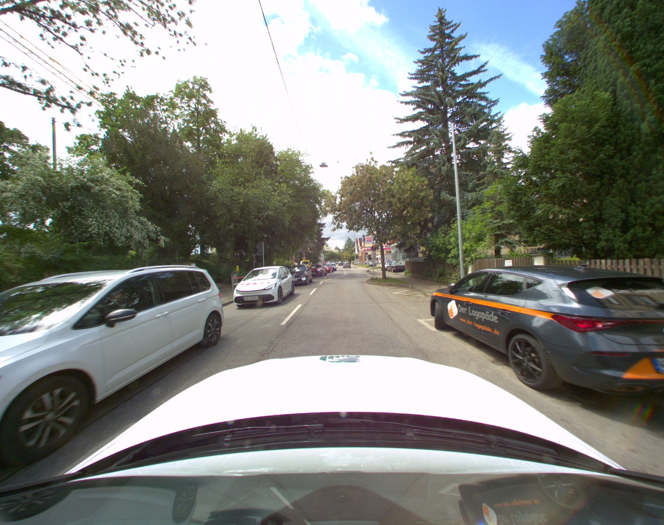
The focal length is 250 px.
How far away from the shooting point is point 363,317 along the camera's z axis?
269 inches

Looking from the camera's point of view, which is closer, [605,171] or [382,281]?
[605,171]

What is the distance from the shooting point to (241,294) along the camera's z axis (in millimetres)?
9455

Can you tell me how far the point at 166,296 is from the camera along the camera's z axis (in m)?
3.85

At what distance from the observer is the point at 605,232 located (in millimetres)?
5789

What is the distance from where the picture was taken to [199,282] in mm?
4874

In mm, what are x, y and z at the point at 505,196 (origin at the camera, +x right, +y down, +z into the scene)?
(4854, -1839, 7148)

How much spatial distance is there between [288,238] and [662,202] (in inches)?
1278

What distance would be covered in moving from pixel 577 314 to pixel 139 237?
15.2m

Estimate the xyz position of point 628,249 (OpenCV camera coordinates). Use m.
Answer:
(7.12, -0.29, 6.06)

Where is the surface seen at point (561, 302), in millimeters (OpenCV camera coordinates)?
(2489, 449, 2743)

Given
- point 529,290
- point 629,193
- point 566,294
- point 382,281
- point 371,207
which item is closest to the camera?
point 566,294

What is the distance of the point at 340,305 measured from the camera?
8.62 m

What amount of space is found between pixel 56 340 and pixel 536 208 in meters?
9.52

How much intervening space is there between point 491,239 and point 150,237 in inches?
754

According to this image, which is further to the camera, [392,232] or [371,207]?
[371,207]

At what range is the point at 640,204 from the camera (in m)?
5.57

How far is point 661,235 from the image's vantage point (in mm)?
5423

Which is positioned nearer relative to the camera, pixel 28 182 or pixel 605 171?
pixel 605 171

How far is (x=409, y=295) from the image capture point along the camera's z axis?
10948 millimetres

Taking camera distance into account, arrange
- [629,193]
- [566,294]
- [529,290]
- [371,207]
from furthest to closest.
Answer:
[371,207] > [629,193] > [529,290] > [566,294]

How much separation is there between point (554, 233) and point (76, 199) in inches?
689

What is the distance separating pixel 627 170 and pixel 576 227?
150 centimetres
